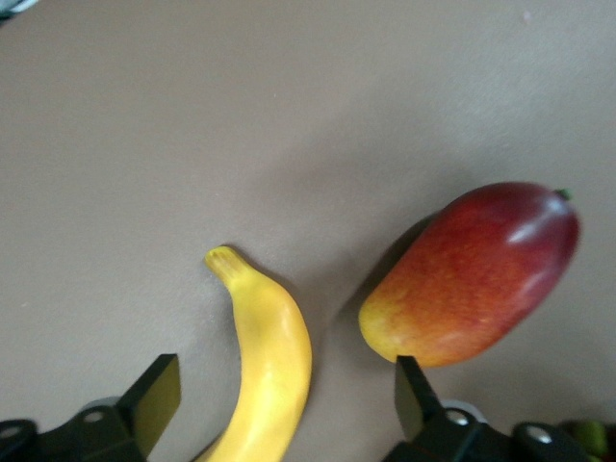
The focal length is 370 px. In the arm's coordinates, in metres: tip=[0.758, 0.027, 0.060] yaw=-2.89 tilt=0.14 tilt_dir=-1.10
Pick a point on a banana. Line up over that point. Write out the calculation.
Banana: pixel (268, 357)
Where the gripper would land: (293, 355)
Offset right in the picture ≈ -0.014 m
Offset up in the picture ≈ -0.001 m
Picture right, in the arm's axes = (cos(yaw), sin(yaw)) = (cos(-2.89), sin(-2.89)) = (-0.969, -0.249)
Picture up, in the arm's axes = (-sin(yaw), cos(yaw)) = (0.249, -0.969)
Move = offset right × picture right + offset up × picture up = -0.014 × (-0.969, -0.249) + (-0.001) × (0.249, -0.969) = (0.013, 0.004) m
Goal = tip + move = (0.758, 0.027) + (0.013, 0.004) = (0.771, 0.031) m
Length of the move = √(0.013² + 0.004²) = 0.014 m
Already lined up (within 0.02 m)? 0.014 < 0.02, so yes
